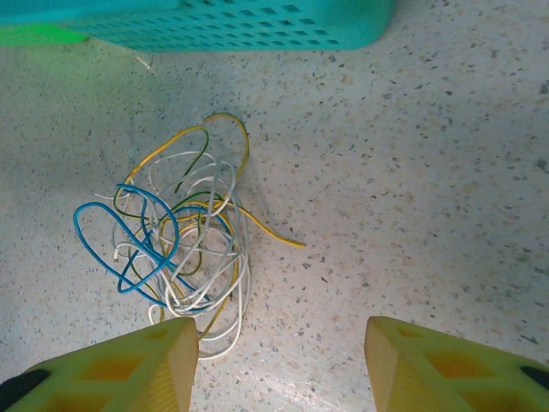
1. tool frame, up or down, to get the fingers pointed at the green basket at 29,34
The gripper should go up.
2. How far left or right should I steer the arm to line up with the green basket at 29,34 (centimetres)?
Best guess: 22 centimetres to the left.
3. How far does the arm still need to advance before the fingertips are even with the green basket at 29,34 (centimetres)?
Still 27 centimetres.
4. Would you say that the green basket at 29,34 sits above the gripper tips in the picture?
Yes.
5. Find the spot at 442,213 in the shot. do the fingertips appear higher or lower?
The fingertips are lower in the shot.
